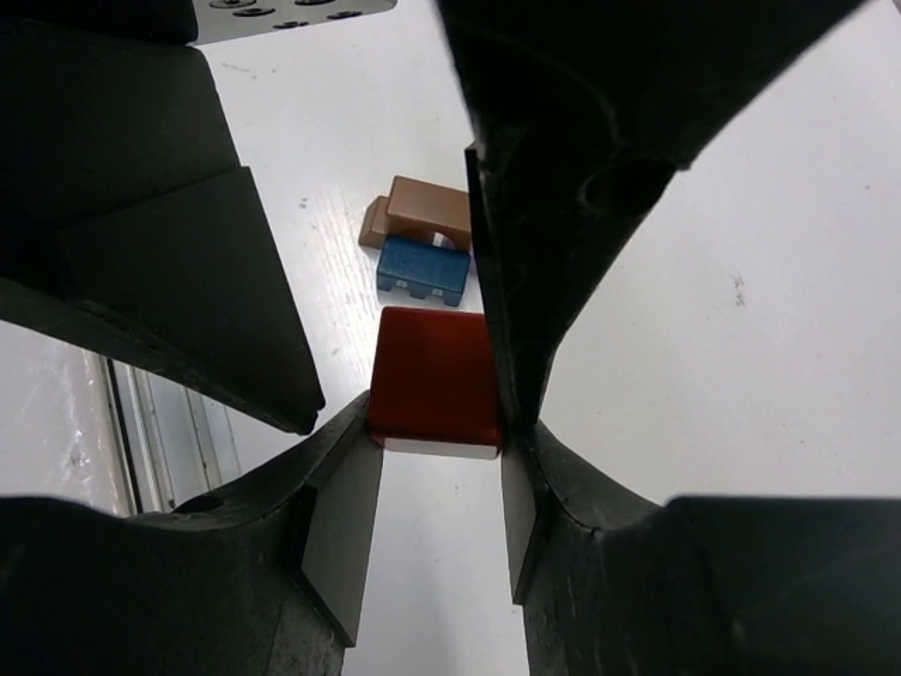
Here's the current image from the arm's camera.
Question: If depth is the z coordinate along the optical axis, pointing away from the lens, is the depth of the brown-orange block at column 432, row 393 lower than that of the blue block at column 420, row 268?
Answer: yes

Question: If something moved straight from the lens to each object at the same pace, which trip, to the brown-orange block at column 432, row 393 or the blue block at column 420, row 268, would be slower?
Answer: the blue block

